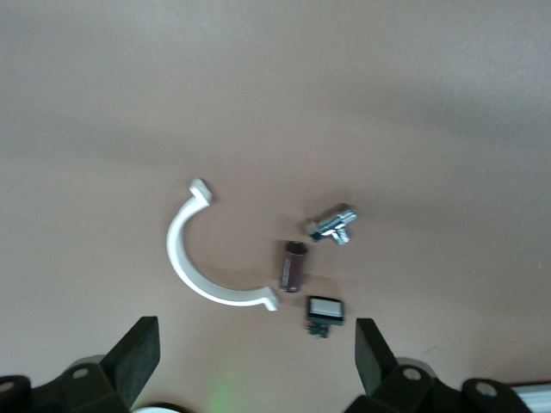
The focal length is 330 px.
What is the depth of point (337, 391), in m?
0.546
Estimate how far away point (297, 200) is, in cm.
40.1
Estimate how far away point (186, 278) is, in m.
0.437
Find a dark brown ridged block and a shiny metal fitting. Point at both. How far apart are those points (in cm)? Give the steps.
Dark brown ridged block: at (293, 265), depth ≈ 41.2 cm
Shiny metal fitting: at (333, 224), depth ≈ 39.2 cm
Offset across the image ≈ 6.9 cm
Depth offset = 41.2 - 39.2 = 2.0 cm
Straight-line distance = √(offset across the image² + depth offset²) = √(6.9² + 2.0²) = 7.2 cm
